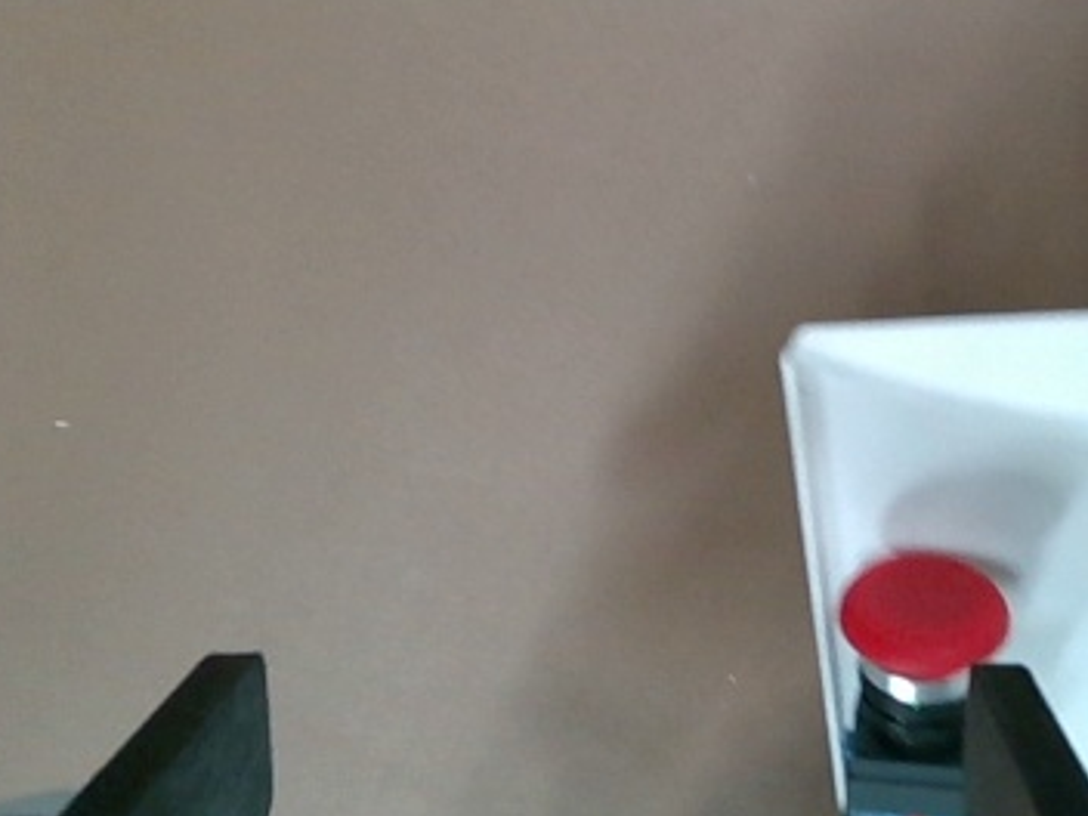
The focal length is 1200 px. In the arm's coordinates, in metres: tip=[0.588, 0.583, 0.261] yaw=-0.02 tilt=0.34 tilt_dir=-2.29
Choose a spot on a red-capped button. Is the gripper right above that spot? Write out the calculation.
Red-capped button: at (922, 616)
Going straight down, the gripper lands at: (837, 158)
Gap right in the image ≈ 0.039 m
Gap up in the image ≈ -0.048 m
Image right, in the arm's axes = (cos(yaw), sin(yaw)) = (cos(-0.02), sin(-0.02)) = (1.000, -0.020)
Image up, in the arm's axes = (-sin(yaw), cos(yaw)) = (0.020, 1.000)
Move = gap right × image right + gap up × image up = 0.039 × (1.000, -0.020) + (-0.048) × (0.020, 1.000) = (0.038, -0.049) m
Goal = tip + move = (0.588, 0.583) + (0.038, -0.049) = (0.626, 0.534) m
Length of the move = √(0.038² + (-0.049)²) = 0.062 m
Lined up (within 0.02 m)? 0.062 ≥ 0.02, so no
